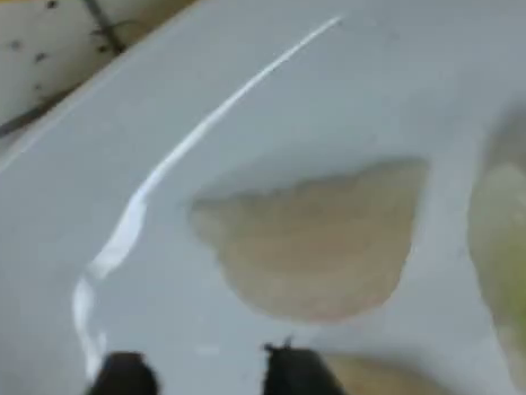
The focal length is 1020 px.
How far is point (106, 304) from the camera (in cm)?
21.0
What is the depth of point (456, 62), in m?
0.18
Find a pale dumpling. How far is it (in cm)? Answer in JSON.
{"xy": [310, 242], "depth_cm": 20.2}
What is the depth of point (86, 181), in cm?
19.3
